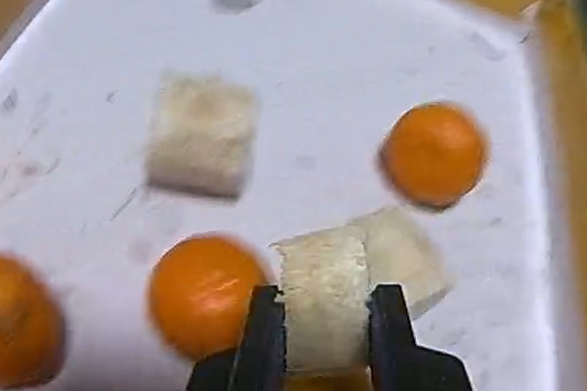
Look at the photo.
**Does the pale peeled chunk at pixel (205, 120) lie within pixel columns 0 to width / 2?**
yes

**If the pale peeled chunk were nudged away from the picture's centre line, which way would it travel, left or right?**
left

